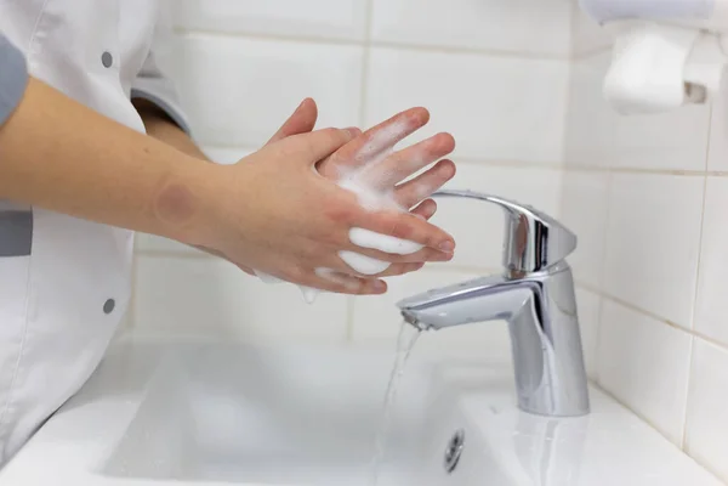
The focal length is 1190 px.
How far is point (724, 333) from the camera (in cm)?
70.1
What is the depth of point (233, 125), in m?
0.942
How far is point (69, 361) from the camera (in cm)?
74.6
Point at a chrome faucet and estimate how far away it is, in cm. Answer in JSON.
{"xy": [523, 308], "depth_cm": 78.0}
